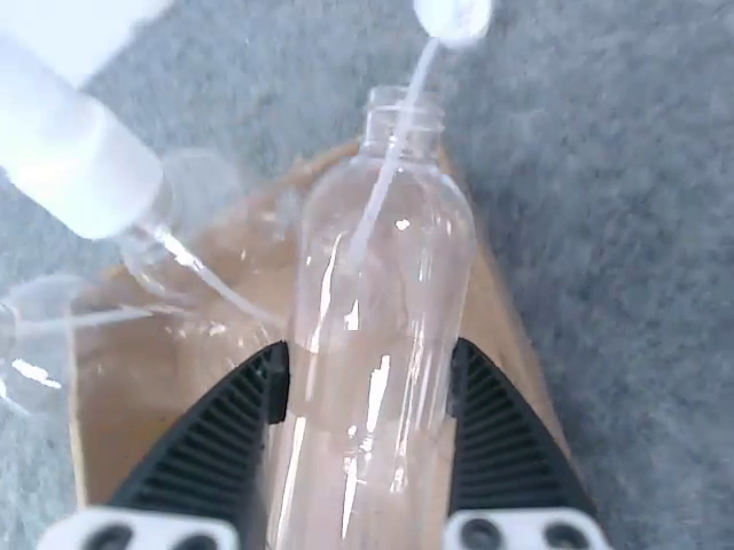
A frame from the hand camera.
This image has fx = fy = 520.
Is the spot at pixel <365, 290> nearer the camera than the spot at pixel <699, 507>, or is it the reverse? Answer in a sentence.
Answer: Between the spot at pixel <365, 290> and the spot at pixel <699, 507>, the one that comes first in depth is the spot at pixel <365, 290>.
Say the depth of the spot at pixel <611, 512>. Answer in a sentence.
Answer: The z-distance from the camera to the spot at pixel <611, 512> is 15.9 centimetres.
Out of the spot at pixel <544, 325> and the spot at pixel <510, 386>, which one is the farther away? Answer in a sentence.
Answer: Between the spot at pixel <544, 325> and the spot at pixel <510, 386>, the object deeper in the scene is the spot at pixel <544, 325>.
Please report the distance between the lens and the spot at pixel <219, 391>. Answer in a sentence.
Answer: The camera sees the spot at pixel <219, 391> at a depth of 10.7 centimetres.
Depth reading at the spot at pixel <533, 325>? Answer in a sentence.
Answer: The range from the camera to the spot at pixel <533, 325> is 18.0 centimetres.
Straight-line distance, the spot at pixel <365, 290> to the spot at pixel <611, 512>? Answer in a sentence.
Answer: The distance from the spot at pixel <365, 290> to the spot at pixel <611, 512> is 10.7 centimetres.
